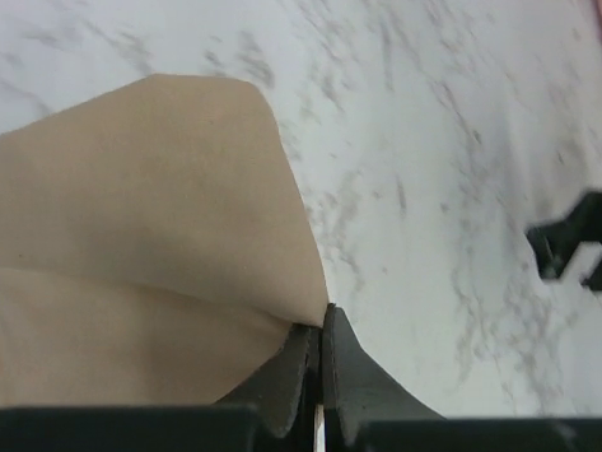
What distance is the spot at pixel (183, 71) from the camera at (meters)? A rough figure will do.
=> About 0.48 meters.
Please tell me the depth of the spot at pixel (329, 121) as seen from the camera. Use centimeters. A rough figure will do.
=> It's roughly 52 centimeters from the lens.
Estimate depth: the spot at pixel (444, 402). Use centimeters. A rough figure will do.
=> Roughly 52 centimeters.
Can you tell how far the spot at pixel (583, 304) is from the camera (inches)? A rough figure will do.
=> Looks like 24 inches.
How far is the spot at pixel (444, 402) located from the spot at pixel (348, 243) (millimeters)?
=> Roughly 202 millimeters.
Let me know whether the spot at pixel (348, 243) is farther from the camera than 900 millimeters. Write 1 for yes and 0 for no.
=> 0
